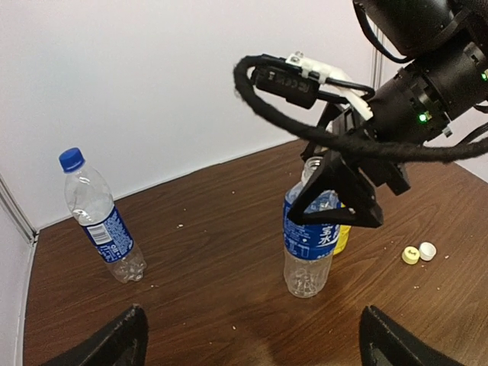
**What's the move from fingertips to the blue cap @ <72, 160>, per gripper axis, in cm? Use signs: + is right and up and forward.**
(-21, 2, 18)

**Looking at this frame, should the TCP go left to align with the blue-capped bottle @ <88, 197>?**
Yep

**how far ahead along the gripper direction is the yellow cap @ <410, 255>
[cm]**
23

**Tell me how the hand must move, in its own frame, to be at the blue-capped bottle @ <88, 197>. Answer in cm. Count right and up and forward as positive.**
(-21, -4, 19)

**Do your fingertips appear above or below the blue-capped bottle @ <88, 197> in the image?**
Below

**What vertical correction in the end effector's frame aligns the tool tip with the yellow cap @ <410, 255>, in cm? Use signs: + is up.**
-16

